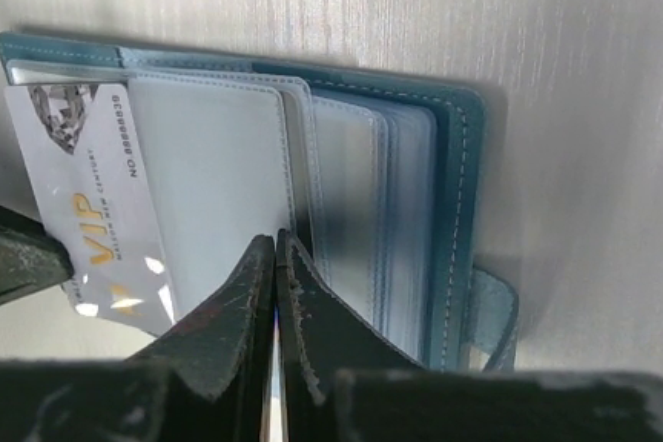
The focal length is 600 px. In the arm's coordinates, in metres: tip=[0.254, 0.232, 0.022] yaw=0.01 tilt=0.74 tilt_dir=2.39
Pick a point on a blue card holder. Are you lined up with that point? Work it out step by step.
Blue card holder: at (473, 306)
Spot straight below the gripper: (307, 225)
Gap right in the image ~ 0.047 m
Gap up in the image ~ -0.005 m
Image right, in the arm's axes = (cos(yaw), sin(yaw)) = (cos(0.01), sin(0.01)) = (1.000, 0.010)
Image up, in the arm's axes = (-sin(yaw), cos(yaw)) = (-0.010, 1.000)
Move = gap right * image right + gap up * image up = 0.047 * (1.000, 0.010) + (-0.005) * (-0.010, 1.000) = (0.047, -0.005) m
Goal = tip + move = (0.254, 0.232) + (0.047, -0.005) = (0.301, 0.227) m
Length of the move = sqrt(0.047**2 + (-0.005)**2) = 0.047 m
Lined up (within 0.02 m)? 0.047 >= 0.02, so no
